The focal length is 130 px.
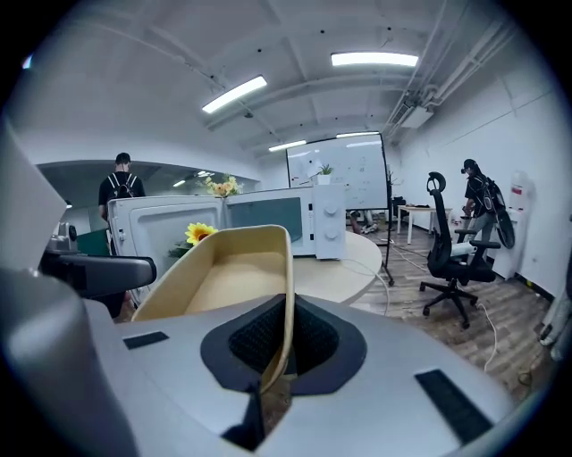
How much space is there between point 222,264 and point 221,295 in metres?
0.043

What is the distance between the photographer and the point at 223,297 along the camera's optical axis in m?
0.133

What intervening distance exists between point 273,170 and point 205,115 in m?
2.987

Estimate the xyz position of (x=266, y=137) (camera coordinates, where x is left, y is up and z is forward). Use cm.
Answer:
(70.1, 312.4, 411.4)

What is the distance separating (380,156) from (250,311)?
72.19 inches

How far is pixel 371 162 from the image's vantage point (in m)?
1.321

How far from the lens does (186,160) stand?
2623 millimetres

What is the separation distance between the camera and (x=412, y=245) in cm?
212.0

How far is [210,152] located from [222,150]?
0.532 metres

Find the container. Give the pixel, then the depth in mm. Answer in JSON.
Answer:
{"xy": [222, 277], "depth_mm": 151}

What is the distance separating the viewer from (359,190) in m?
1.436

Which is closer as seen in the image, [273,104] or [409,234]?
[409,234]

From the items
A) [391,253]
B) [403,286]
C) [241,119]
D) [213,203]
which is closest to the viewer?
[213,203]

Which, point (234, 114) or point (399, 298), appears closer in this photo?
point (399, 298)

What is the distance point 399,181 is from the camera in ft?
12.338

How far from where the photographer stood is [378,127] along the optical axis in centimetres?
313.3

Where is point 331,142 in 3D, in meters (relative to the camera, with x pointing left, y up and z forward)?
(-0.533, 1.036, 1.437)

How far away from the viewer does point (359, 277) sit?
1.077 ft
